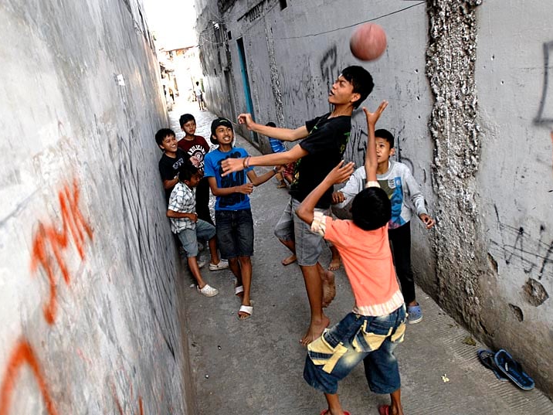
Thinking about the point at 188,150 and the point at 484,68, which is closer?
the point at 484,68

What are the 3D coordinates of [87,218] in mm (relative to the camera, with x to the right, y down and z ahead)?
(-603, 35, 1247)

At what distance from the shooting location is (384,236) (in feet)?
6.84

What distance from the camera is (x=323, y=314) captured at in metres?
3.28

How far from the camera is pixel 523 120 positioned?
2229 millimetres

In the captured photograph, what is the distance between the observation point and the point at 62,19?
1.46m

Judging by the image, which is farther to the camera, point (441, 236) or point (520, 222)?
point (441, 236)

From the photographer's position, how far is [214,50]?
14182 millimetres

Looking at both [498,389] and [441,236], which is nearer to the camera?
[498,389]

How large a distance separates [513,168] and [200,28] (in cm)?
1714

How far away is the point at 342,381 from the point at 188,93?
32.2 m

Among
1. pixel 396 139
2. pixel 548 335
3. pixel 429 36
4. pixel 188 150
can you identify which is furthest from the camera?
pixel 188 150

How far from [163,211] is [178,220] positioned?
0.83 ft

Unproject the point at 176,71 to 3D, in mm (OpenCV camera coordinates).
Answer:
(-9323, -12651, 36646)

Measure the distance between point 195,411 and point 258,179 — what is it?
1.81 meters

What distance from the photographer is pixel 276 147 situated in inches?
196

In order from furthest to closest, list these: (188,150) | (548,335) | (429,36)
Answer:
(188,150), (429,36), (548,335)

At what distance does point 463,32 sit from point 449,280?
5.86 ft

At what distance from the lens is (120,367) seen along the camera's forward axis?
1260 mm

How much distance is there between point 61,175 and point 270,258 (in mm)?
3657

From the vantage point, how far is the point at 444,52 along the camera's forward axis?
8.80 feet

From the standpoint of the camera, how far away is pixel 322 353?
2176 mm

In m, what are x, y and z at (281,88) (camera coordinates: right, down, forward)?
(0.08, -1.96, 6.56)
